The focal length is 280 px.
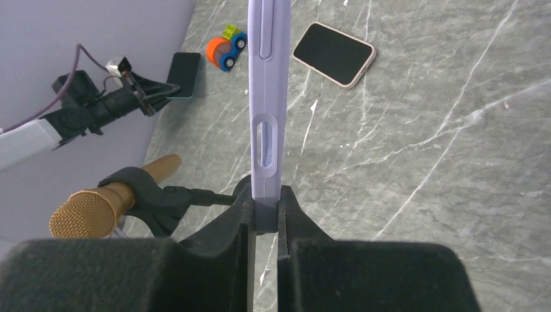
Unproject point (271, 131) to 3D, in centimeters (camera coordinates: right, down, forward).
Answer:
(-0.3, -0.8, 10.3)

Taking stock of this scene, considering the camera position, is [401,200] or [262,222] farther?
[401,200]

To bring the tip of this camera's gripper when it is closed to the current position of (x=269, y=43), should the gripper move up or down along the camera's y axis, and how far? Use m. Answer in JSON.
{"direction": "up", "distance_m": 0.054}

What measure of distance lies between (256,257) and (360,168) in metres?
0.234

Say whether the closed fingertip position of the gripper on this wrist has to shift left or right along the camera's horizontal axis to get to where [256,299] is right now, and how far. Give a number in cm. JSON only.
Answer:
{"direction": "left", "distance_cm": 3.5}

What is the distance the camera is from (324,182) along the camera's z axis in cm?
44.2

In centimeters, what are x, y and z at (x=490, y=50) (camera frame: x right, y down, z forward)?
(26.0, -12.9, 34.6)

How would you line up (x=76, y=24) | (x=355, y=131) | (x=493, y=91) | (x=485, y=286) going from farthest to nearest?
(x=76, y=24), (x=355, y=131), (x=493, y=91), (x=485, y=286)

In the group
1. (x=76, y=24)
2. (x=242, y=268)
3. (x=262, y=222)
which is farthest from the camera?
(x=76, y=24)

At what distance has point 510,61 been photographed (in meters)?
0.331

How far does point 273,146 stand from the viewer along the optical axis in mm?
106

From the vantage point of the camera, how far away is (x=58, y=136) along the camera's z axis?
522 millimetres

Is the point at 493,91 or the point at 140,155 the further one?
the point at 140,155

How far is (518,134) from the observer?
312mm

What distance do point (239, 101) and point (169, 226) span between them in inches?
13.37

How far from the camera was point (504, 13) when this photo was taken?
345 mm

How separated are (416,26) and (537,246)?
0.312 m

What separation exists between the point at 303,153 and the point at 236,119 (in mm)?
191

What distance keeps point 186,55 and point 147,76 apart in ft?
0.501

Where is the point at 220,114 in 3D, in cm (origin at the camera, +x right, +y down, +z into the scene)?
(-13.4, -8.9, 63.1)

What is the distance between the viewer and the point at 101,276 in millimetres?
32

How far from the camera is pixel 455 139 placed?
1.140 ft

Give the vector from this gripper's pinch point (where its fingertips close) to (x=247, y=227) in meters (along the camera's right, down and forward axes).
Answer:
(-0.005, 0.005, -0.056)

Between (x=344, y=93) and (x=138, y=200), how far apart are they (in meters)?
0.333

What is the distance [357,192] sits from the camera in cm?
40.7

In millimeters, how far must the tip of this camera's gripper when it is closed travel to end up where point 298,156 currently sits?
335

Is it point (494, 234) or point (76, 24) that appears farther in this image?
point (76, 24)
